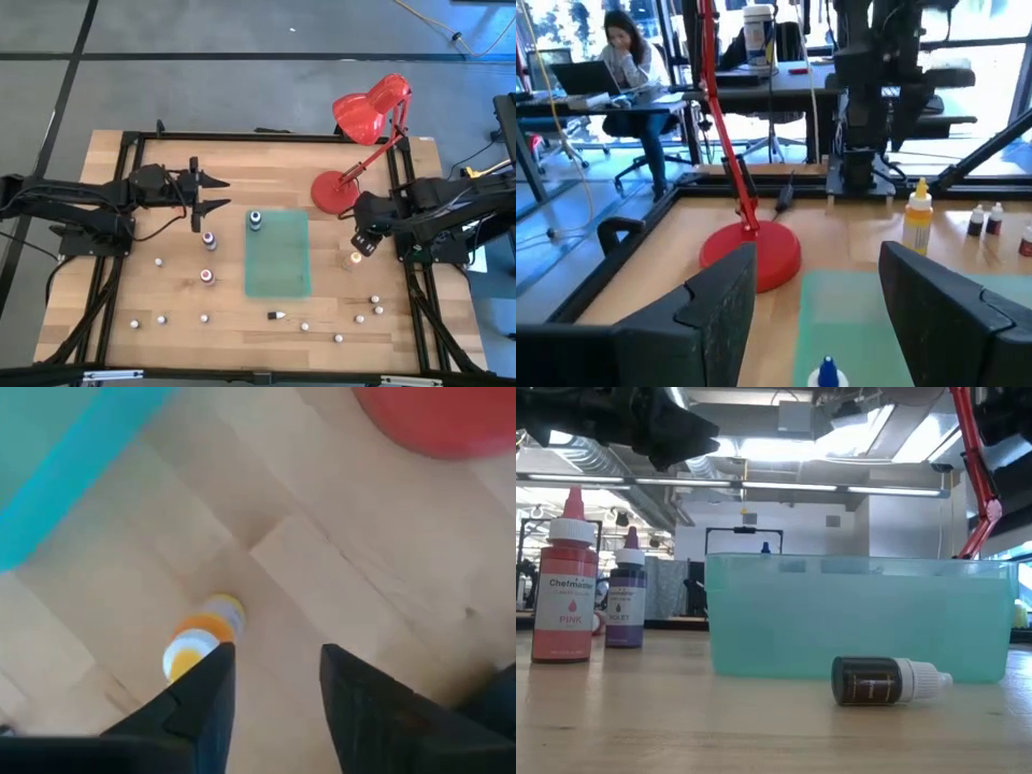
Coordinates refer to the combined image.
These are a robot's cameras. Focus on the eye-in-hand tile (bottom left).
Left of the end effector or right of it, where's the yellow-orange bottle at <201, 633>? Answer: left
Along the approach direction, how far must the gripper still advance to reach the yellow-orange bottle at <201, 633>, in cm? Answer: 6.3
